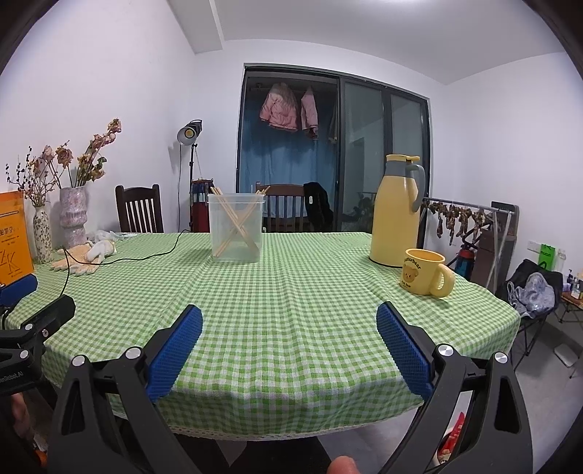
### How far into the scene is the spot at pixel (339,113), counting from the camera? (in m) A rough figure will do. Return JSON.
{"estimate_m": 2.19}

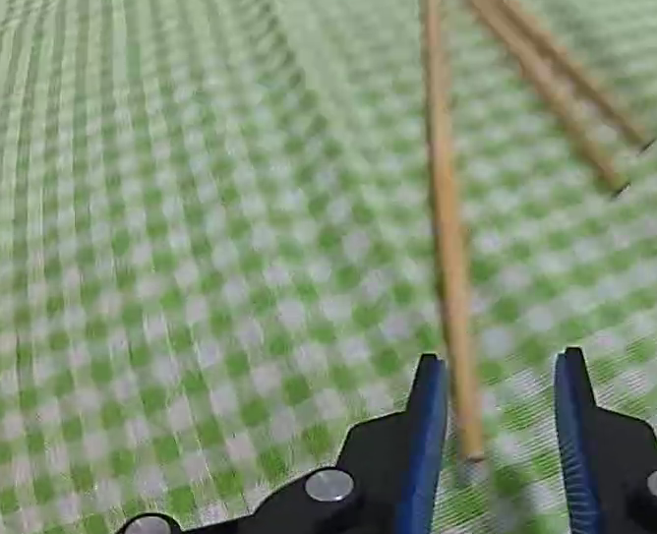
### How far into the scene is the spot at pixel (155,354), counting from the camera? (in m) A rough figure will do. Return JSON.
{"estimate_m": 0.17}

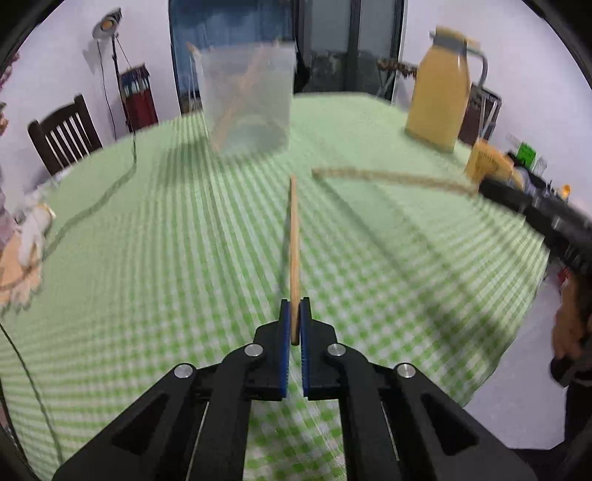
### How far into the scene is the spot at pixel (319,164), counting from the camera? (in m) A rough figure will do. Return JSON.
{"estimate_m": 0.31}

